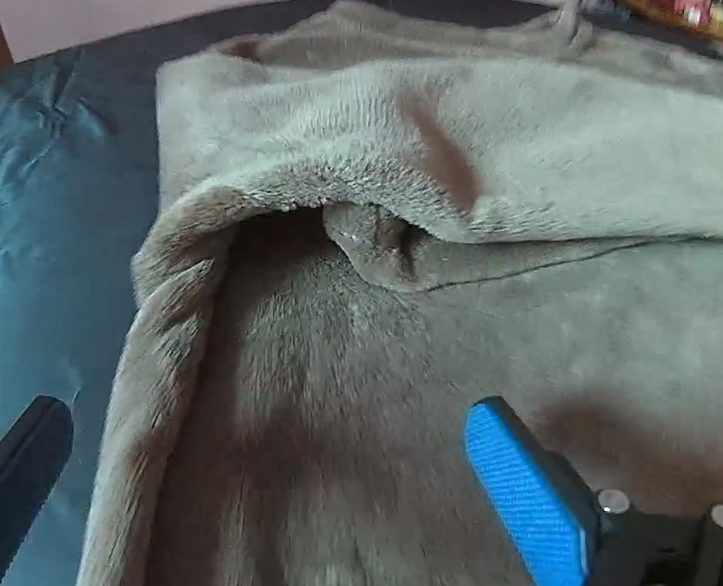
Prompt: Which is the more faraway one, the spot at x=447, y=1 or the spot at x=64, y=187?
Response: The spot at x=447, y=1

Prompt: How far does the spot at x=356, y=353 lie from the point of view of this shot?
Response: 158 mm

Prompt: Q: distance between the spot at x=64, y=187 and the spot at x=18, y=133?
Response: 134 mm

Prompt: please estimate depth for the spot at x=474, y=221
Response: 161 mm

